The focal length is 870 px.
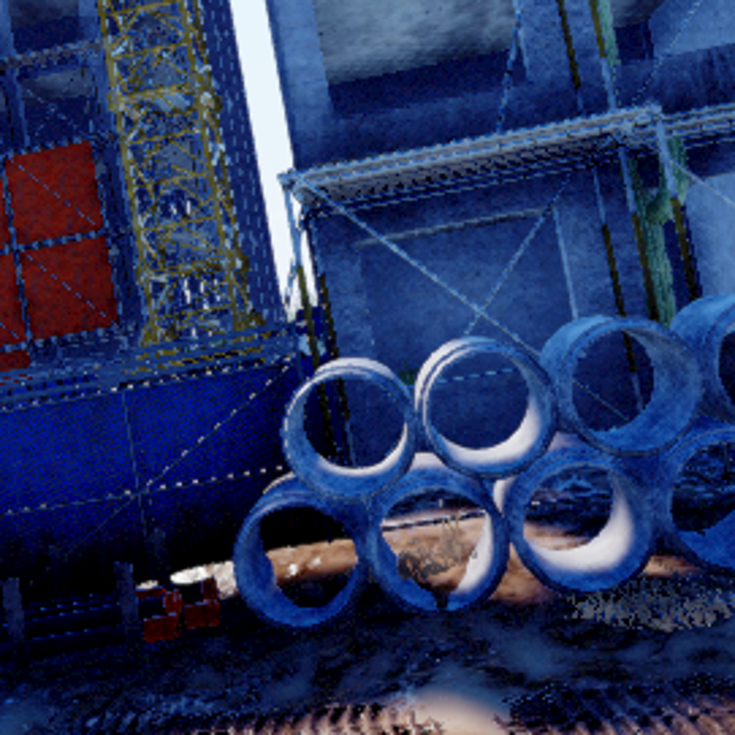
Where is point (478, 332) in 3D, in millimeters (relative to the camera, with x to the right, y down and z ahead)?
(2520, -942, 20518)

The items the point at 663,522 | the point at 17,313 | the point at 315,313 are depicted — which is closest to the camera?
the point at 663,522

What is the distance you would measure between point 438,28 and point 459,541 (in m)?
12.0

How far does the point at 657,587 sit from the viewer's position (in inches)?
300

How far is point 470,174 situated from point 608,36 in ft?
9.62

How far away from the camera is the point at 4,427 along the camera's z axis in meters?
9.51

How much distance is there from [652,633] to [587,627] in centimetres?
53

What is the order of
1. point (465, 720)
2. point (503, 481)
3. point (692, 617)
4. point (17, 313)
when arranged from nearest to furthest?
point (465, 720) → point (692, 617) → point (503, 481) → point (17, 313)

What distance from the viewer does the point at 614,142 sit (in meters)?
11.4

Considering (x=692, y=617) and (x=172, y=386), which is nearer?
(x=692, y=617)

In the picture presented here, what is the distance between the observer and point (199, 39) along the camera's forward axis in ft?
83.4

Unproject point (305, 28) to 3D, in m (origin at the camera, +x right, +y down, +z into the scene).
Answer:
(-0.94, -5.04, 12.28)

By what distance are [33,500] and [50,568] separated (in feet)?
2.46

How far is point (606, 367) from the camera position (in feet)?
41.2

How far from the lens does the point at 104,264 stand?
34.7 m

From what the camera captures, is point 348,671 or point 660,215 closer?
point 348,671

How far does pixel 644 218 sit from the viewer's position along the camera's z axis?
40.4 feet

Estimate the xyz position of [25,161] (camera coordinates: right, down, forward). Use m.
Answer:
(-14.30, -8.68, 34.46)

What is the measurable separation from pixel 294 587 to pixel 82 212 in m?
29.4

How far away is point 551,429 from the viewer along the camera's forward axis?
7852 mm

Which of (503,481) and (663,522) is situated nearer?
(663,522)

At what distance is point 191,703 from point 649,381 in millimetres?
7978

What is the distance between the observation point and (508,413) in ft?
41.4
